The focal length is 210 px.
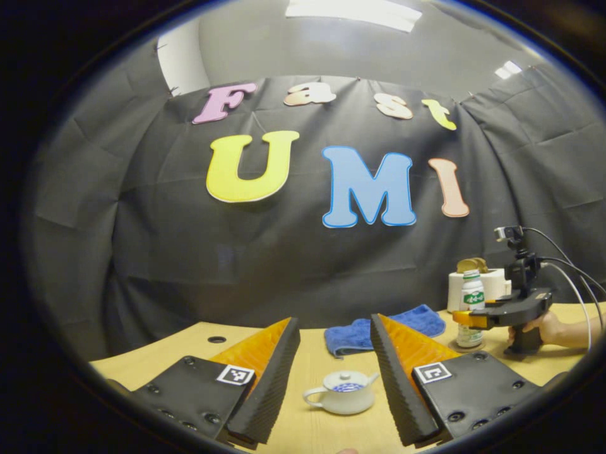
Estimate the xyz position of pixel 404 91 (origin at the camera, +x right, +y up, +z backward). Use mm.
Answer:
(500, 849, -758)

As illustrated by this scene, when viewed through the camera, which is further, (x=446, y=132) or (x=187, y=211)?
(x=446, y=132)

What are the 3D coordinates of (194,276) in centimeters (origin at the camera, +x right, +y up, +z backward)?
(-37.2, -18.3, -60.2)

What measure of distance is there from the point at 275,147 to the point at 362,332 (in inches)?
28.56

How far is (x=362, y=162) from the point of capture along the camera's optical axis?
0.668 m

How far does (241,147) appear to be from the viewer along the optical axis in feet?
2.231

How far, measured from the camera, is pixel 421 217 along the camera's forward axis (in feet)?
2.136

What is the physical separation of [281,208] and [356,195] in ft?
0.813

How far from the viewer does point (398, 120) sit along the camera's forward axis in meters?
0.713

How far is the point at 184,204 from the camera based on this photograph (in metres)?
0.622

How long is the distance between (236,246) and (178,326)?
46.4 cm

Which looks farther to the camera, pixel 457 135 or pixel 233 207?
pixel 457 135

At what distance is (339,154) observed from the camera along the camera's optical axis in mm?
670

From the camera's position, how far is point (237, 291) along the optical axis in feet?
2.014

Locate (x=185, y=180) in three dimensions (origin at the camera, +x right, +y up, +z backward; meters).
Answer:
(-0.437, 0.192, -0.637)

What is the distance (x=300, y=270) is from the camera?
62.5 cm

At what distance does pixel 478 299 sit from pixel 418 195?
0.511 metres

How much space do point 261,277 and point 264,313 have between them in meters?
0.140

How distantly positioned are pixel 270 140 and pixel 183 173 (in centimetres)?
35.5

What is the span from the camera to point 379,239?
63.3 centimetres

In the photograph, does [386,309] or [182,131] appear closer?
[386,309]
